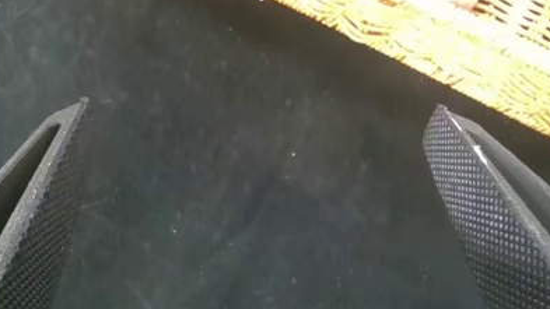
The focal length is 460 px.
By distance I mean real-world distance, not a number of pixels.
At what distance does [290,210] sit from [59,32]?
0.545ft

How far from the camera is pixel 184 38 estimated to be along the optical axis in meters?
0.253

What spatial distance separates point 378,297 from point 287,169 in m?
0.081

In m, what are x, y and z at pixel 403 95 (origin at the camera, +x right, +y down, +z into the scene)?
(0.070, -0.032, 0.258)

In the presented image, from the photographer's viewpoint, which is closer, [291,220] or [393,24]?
[393,24]

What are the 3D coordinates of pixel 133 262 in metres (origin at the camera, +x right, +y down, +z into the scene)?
(-0.076, 0.058, 0.240)

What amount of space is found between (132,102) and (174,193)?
0.056 metres

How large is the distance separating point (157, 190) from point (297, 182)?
0.250 ft

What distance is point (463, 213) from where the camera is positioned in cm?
11.3

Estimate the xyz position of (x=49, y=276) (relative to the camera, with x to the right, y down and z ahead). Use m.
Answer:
(-0.049, 0.026, 0.094)

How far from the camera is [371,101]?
0.841ft

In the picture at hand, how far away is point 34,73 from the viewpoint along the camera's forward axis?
24.6 cm

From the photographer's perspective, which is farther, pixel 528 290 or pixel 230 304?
pixel 230 304

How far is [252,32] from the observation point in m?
0.256

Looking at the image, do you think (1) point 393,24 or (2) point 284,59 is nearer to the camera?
(1) point 393,24

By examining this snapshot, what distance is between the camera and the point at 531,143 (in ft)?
0.851

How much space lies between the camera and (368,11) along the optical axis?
0.716 feet

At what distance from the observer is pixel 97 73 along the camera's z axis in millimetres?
248

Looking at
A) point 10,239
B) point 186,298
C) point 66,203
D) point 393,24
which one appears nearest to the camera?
point 10,239

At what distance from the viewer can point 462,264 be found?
0.250 meters

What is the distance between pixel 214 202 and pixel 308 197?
0.051m

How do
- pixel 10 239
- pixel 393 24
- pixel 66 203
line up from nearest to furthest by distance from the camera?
pixel 10 239 < pixel 66 203 < pixel 393 24

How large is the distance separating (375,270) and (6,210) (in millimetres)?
198
